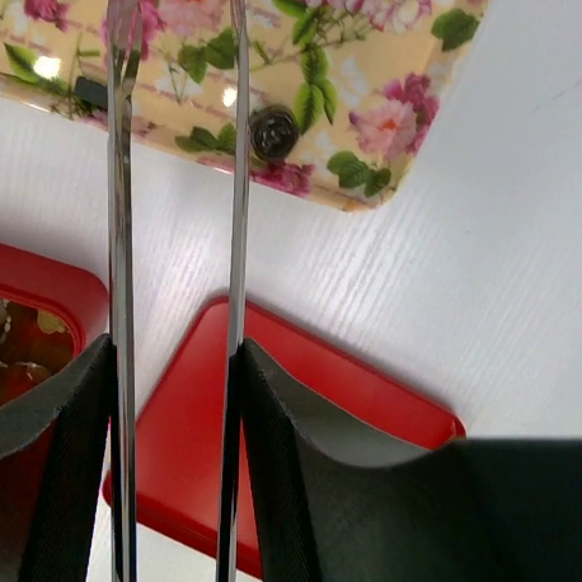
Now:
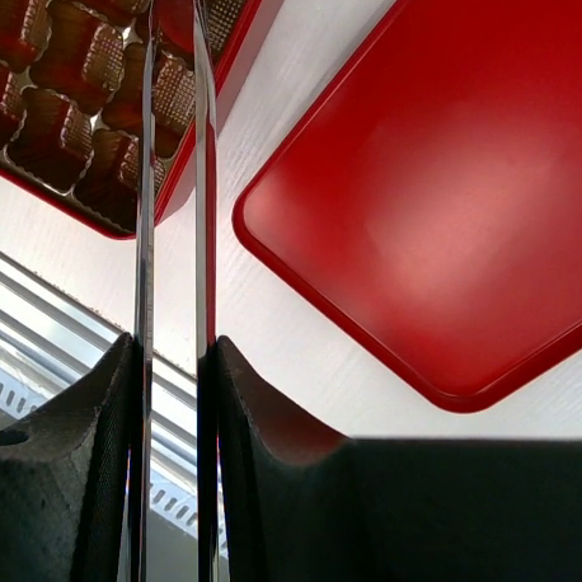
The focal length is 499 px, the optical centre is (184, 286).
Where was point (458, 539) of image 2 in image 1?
on the gripper
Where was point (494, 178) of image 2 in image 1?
hidden
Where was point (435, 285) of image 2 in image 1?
hidden
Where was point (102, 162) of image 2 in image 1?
out of view
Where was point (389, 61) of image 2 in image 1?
[186, 380]
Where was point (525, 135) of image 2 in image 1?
hidden
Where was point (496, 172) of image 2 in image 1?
hidden
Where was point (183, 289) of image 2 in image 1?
hidden
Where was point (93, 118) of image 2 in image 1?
out of view
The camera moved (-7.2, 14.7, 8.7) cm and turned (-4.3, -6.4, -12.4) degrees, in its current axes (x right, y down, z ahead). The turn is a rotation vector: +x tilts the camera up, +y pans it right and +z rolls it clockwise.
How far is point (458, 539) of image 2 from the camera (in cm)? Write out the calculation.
Match in image 1: it moves with the camera, so can't triangulate
Depth ≈ 3.0 cm
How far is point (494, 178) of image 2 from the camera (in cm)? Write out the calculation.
Match in image 1: hidden, so can't triangulate
Depth ≈ 24.3 cm
